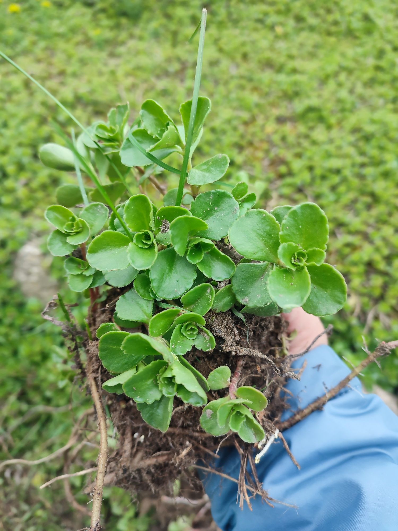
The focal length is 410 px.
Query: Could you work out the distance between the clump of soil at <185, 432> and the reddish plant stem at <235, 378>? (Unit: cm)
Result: 5.6 centimeters
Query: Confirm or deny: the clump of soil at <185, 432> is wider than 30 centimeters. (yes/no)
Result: No
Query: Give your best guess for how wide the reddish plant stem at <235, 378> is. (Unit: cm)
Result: The reddish plant stem at <235, 378>: about 0.4 centimeters.
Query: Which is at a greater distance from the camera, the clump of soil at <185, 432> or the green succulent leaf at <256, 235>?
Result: The clump of soil, by depth.
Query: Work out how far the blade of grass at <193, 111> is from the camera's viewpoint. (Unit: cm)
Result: I'd estimate 19.7 centimeters.
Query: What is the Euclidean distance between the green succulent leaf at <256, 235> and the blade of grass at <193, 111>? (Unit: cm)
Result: 6.8 centimeters or so.
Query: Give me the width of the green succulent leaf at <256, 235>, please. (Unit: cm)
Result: It measures about 2.5 centimeters.
